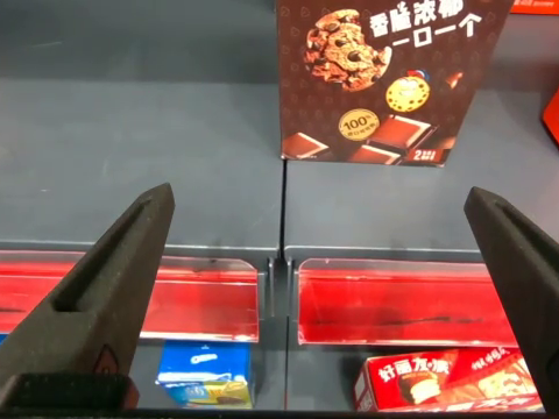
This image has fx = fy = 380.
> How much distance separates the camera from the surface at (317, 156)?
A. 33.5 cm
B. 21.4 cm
B. 21.4 cm
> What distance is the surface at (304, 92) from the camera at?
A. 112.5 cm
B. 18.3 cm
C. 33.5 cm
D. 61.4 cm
B. 18.3 cm
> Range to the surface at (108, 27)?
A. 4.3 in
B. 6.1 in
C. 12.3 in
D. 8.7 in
C. 12.3 in
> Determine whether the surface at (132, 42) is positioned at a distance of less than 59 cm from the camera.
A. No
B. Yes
B. Yes
